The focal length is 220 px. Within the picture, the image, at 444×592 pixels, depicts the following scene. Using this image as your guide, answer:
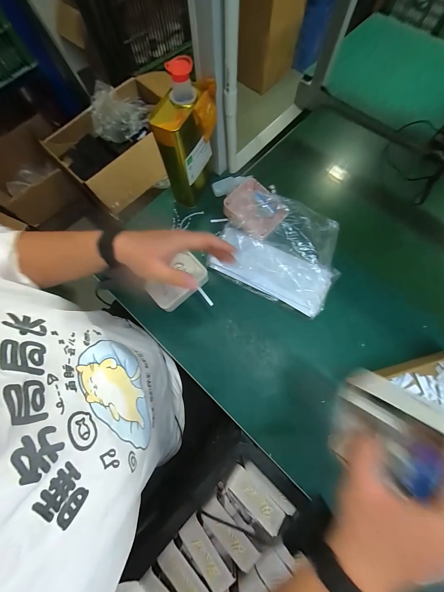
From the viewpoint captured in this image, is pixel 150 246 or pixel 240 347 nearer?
pixel 150 246

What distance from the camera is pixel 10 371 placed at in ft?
0.683

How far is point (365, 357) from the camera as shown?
17.55 inches

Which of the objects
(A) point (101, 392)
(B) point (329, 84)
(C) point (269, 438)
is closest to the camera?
(A) point (101, 392)

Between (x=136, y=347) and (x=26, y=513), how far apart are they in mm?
285

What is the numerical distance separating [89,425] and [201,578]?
39.1 centimetres

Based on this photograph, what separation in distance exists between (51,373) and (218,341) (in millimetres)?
301

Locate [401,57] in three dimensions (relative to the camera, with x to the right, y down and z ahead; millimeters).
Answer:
(532, -705, 637)

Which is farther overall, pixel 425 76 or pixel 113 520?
pixel 425 76

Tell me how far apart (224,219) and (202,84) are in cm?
24.7

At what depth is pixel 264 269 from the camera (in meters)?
0.469

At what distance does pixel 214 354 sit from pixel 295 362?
6.88 inches

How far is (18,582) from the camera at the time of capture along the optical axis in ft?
0.489

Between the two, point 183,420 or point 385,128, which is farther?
point 385,128

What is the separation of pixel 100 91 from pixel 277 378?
1.531 metres

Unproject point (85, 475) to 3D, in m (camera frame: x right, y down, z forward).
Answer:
(-0.138, 0.182, 0.220)

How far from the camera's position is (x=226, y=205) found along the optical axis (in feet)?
1.620

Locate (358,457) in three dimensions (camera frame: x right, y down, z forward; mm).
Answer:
(165, 194, 262)

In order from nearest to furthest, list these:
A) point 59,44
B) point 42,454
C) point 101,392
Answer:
point 42,454 < point 101,392 < point 59,44

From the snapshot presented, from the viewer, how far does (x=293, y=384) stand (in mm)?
456

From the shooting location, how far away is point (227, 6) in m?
0.237

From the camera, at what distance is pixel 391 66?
650 mm

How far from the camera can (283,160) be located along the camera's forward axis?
834 millimetres
